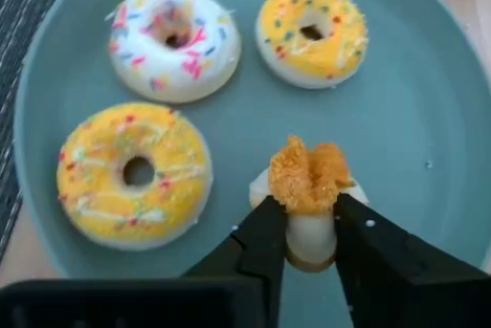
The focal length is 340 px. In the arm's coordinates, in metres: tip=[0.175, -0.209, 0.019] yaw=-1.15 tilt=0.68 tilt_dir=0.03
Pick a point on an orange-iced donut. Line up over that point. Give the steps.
Orange-iced donut: pixel (309, 177)
Going straight down, the gripper lands at: (304, 202)
Gap right in the image ~ -0.001 m
Gap up in the image ~ 0.006 m
Image right, in the arm's axes = (cos(yaw), sin(yaw)) = (cos(-1.15), sin(-1.15)) = (0.408, -0.913)
Image up, in the arm's axes = (-sin(yaw), cos(yaw)) = (0.913, 0.408)
Move = gap right * image right + gap up * image up = -0.001 * (0.408, -0.913) + 0.006 * (0.913, 0.408) = (0.005, 0.003) m
Target = tip + move = (0.175, -0.209) + (0.005, 0.003) = (0.180, -0.206) m
Length of the move = sqrt(0.005**2 + 0.003**2) = 0.006 m
Lined up to begin with (within 0.02 m)? 0.006 < 0.02, so yes
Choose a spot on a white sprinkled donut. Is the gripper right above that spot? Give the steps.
White sprinkled donut: pixel (175, 37)
Going straight down, the gripper lands at: (304, 202)
Gap right in the image ~ -0.044 m
Gap up in the image ~ 0.065 m
Image right, in the arm's axes = (cos(yaw), sin(yaw)) = (cos(-1.15), sin(-1.15)) = (0.408, -0.913)
Image up, in the arm's axes = (-sin(yaw), cos(yaw)) = (0.913, 0.408)
Move = gap right * image right + gap up * image up = -0.044 * (0.408, -0.913) + 0.065 * (0.913, 0.408) = (0.041, 0.067) m
Target = tip + move = (0.175, -0.209) + (0.041, 0.067) = (0.216, -0.142) m
Length of the move = sqrt(0.041**2 + 0.067**2) = 0.079 m
Lined up (within 0.02 m)? 0.079 >= 0.02, so no
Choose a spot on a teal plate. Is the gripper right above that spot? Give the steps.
Teal plate: pixel (438, 150)
Going straight down, the gripper lands at: (304, 202)
Gap right in the image ~ 0.069 m
Gap up in the image ~ 0.025 m
Image right, in the arm's axes = (cos(yaw), sin(yaw)) = (cos(-1.15), sin(-1.15)) = (0.408, -0.913)
Image up, in the arm's axes = (-sin(yaw), cos(yaw)) = (0.913, 0.408)
Move = gap right * image right + gap up * image up = 0.069 * (0.408, -0.913) + 0.025 * (0.913, 0.408) = (0.051, -0.053) m
Target = tip + move = (0.175, -0.209) + (0.051, -0.053) = (0.226, -0.262) m
Length of the move = sqrt(0.051**2 + (-0.053)**2) = 0.074 m
Lined up (within 0.02 m)? 0.074 >= 0.02, so no
